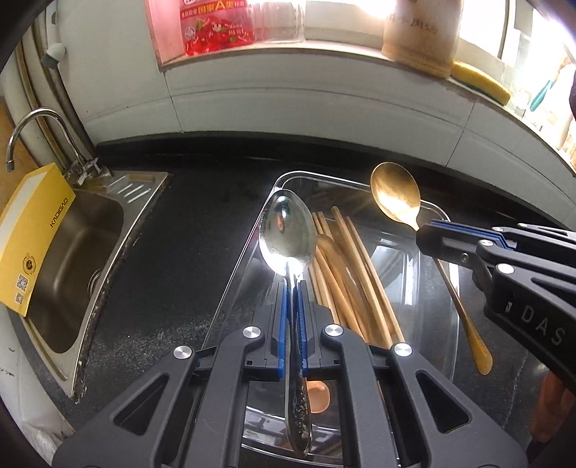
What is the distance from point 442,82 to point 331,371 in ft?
1.006

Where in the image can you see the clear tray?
[437,216]

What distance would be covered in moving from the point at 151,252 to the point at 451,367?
1.247 feet

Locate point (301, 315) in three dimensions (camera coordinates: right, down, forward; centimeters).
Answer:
(0.6, 3.5, 9.1)

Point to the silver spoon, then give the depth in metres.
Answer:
(286, 230), 0.142 metres

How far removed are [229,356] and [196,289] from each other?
17.3cm

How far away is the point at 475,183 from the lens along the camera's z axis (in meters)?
0.256

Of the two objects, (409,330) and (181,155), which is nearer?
(409,330)

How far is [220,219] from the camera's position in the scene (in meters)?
0.271

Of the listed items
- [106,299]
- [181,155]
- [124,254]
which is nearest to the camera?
[106,299]

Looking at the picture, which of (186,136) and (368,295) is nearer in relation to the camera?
(368,295)

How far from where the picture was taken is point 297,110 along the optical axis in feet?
0.880

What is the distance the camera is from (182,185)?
12.17 inches

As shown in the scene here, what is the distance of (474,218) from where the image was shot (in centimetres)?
26.2

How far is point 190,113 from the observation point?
298mm

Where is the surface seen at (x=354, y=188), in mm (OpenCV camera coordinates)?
(73, -51, 236)

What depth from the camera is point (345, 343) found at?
0.231ft

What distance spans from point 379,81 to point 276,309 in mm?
268

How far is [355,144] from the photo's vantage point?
28.9cm
